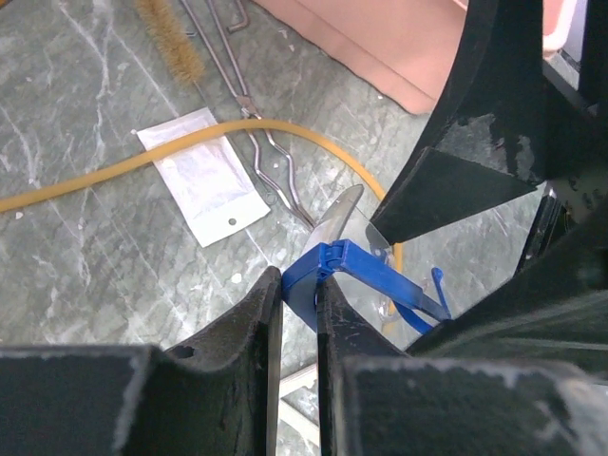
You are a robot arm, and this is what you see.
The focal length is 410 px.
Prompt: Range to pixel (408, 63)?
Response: ~13.2 inches

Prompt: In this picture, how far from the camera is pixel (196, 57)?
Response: ~13.3 inches

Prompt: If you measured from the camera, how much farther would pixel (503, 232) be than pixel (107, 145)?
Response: ~4.3 inches

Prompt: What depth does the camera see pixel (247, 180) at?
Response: ~12.7 inches

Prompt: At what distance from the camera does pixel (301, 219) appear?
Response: ~13.0 inches

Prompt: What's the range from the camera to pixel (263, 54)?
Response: ~14.2 inches

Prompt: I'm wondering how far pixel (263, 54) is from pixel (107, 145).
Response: ~6.1 inches

